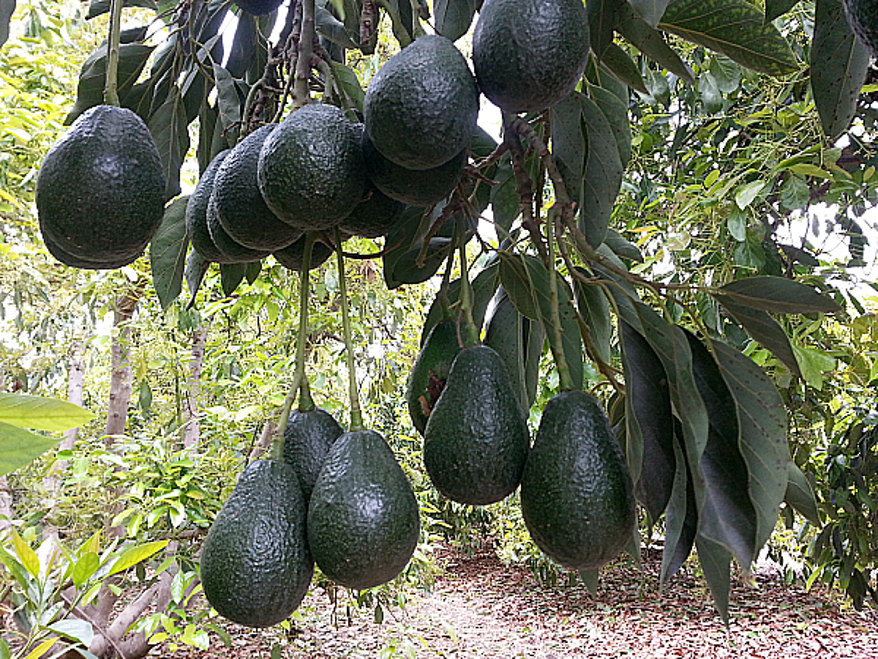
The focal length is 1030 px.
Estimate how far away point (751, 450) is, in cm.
59.6
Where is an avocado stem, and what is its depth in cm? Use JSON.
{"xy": [299, 353], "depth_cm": 57.3}
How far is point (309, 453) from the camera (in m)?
0.60
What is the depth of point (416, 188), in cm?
58.1
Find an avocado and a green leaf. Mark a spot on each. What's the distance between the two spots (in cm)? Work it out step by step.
Avocado: at (577, 485), depth ≈ 57.3 cm
Green leaf: at (722, 464), depth ≈ 61.2 cm
Offset in the image plane ≈ 9.1 cm
Depth offset = 61.2 - 57.3 = 3.9 cm
Total distance = sqrt(offset in the image plane^2 + depth offset^2) = sqrt(9.1^2 + 3.9^2) = 9.9 cm
